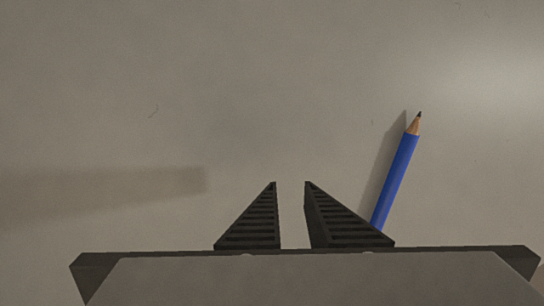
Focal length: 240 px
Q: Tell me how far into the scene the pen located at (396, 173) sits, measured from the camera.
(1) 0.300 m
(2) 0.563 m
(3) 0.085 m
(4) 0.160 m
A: (4)
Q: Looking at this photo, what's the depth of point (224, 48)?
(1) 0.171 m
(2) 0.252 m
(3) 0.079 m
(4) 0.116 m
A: (4)
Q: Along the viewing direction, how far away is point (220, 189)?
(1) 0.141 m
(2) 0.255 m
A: (1)
